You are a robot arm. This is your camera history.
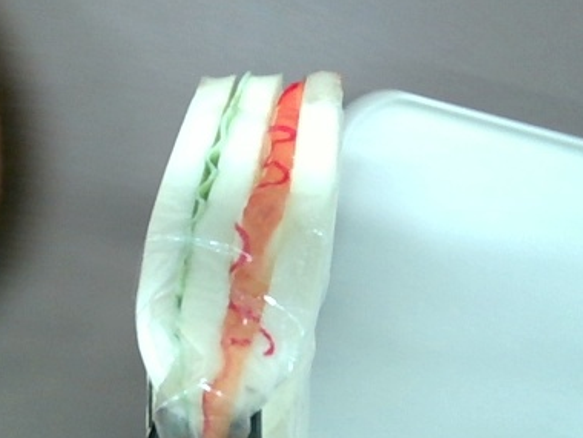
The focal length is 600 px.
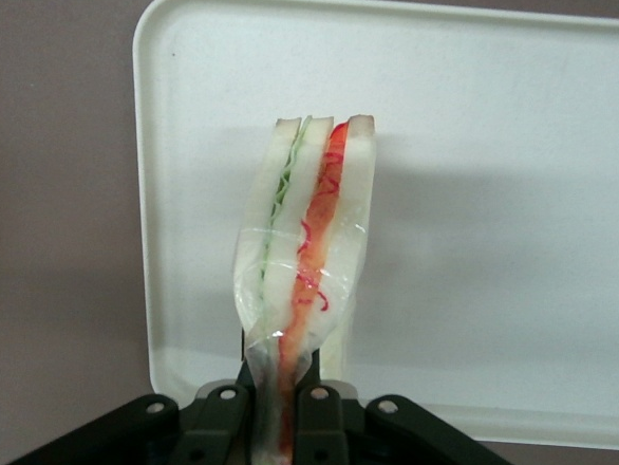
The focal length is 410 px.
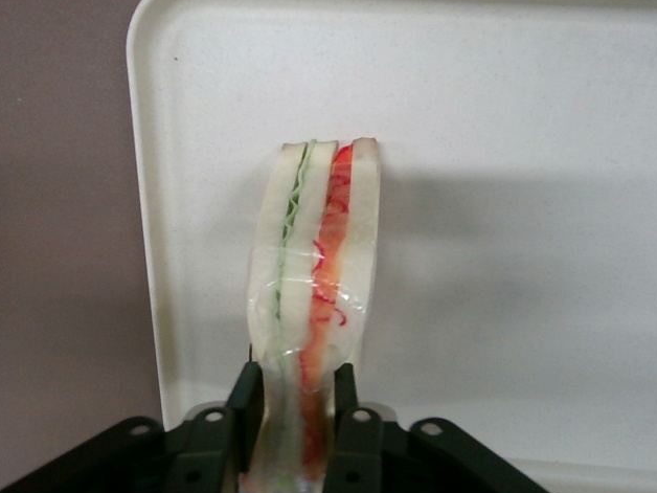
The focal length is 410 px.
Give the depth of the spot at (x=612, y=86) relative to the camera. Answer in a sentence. That's 18.1 cm.
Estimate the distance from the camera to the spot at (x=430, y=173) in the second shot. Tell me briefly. Looks like 23.8 cm.
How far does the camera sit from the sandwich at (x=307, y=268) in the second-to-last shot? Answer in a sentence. Its depth is about 14.0 cm.
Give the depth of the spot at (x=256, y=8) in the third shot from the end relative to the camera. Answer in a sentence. It's roughly 33.3 cm from the lens.
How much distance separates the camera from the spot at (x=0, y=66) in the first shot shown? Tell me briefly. About 33.6 cm.
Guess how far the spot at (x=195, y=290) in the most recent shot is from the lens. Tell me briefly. 22.6 cm from the camera.
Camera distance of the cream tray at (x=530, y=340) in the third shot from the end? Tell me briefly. About 36.6 cm from the camera.
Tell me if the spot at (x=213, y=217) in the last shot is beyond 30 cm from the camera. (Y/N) N
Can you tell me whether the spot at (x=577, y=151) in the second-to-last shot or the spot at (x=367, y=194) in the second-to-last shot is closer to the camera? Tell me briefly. The spot at (x=367, y=194) in the second-to-last shot, I think.
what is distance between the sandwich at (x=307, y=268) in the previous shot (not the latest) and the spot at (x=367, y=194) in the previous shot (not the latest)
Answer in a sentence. My estimate is 3.9 cm.
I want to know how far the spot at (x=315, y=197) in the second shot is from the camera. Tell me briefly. Looks like 15.6 cm.
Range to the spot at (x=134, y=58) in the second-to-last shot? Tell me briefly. About 21.5 cm.
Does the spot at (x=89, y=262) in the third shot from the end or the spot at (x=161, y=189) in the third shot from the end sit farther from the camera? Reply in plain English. Looks like the spot at (x=89, y=262) in the third shot from the end.
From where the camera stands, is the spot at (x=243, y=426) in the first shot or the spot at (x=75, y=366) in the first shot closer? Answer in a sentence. Pretty sure it's the spot at (x=243, y=426) in the first shot.
